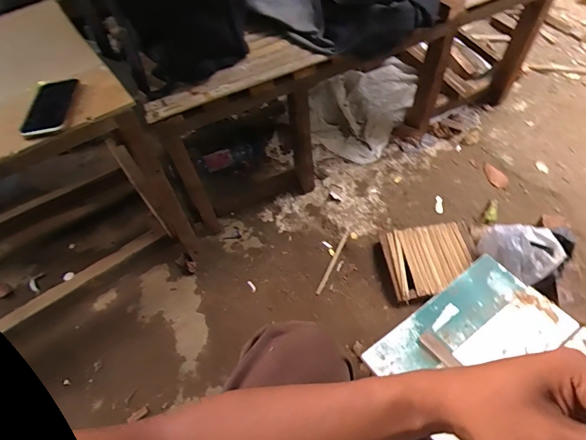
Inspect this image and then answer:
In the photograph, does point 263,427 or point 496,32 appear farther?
point 496,32

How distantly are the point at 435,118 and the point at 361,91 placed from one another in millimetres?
280

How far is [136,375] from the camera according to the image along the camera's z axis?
97.2 cm

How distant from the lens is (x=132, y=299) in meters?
1.062

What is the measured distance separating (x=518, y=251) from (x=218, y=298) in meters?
0.751

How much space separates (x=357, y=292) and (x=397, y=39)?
625 millimetres

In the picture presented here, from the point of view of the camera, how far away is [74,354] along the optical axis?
100.3 cm

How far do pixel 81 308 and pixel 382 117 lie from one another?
1106 mm

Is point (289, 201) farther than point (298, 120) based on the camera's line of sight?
Yes

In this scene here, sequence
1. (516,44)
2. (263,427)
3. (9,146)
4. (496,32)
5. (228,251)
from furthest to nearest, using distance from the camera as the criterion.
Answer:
(496,32) → (516,44) → (228,251) → (9,146) → (263,427)

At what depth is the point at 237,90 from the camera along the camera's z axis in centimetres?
87.4

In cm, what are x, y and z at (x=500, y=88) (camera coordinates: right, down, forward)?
(74.7, -47.2, 144.5)

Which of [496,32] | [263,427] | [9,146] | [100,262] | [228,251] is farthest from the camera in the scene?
[496,32]

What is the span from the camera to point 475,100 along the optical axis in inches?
57.75

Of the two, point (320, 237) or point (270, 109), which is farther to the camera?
point (270, 109)

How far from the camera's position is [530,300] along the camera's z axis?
0.633 metres

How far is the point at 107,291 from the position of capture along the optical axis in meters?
1.074

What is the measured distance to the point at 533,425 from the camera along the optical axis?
23.5 centimetres

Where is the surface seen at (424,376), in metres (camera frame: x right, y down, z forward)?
(0.095, 0.113, 0.290)

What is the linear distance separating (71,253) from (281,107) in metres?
0.850

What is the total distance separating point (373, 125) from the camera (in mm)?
1402

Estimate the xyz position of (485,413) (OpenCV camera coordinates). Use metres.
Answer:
(0.121, 0.122, 0.253)

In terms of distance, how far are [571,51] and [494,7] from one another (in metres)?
0.913
